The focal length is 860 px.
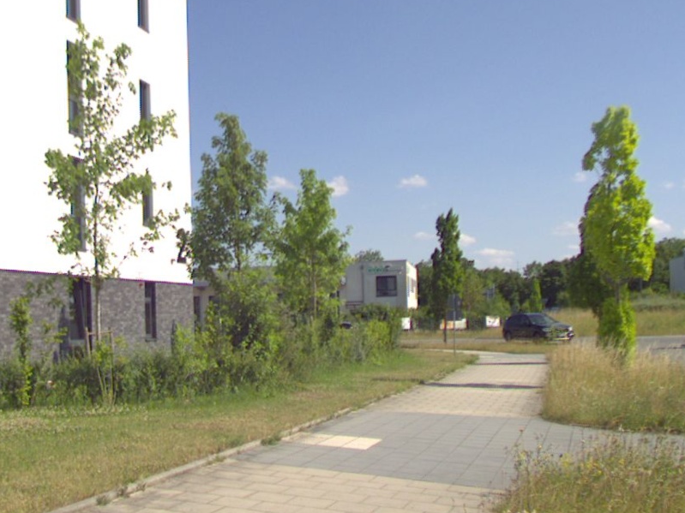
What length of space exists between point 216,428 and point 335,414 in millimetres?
2424

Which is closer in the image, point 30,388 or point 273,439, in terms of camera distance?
point 273,439

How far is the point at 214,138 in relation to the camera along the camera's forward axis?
21907 mm

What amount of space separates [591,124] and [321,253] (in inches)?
402

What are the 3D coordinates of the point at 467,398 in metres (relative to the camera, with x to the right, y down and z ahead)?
(2.32, 2.67, 17.02)

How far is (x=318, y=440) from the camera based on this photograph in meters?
10.4

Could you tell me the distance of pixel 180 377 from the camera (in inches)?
573

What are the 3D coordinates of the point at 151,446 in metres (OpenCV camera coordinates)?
(-2.08, 2.03, 9.13)

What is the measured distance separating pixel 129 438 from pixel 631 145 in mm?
14420

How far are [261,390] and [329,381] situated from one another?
4.39 metres

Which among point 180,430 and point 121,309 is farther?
point 121,309

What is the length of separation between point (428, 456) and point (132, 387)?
616 centimetres

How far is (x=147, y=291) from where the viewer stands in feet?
90.6

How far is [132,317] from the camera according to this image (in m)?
26.0

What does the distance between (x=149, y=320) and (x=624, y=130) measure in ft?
49.2

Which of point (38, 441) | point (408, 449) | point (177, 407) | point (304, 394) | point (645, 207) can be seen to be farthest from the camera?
point (645, 207)

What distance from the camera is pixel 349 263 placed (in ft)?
96.2

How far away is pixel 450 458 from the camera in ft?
31.2

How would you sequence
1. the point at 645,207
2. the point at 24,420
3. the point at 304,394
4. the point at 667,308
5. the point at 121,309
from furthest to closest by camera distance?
the point at 667,308 > the point at 121,309 > the point at 645,207 > the point at 304,394 > the point at 24,420

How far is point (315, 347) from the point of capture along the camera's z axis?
73.1 ft

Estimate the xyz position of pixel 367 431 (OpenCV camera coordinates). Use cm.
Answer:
(31, 226, 1149)

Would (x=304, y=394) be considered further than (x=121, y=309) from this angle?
No

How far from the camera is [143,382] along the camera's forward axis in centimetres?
1406
